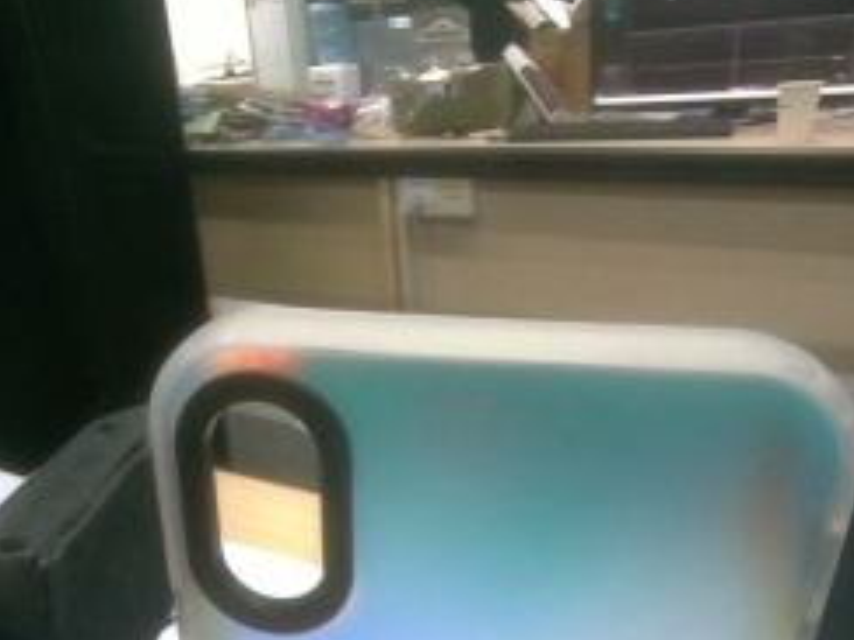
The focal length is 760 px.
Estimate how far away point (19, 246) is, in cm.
141.3
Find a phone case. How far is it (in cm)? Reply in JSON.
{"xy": [533, 585], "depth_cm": 7.8}
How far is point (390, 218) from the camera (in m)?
1.706
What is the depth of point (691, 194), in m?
1.409
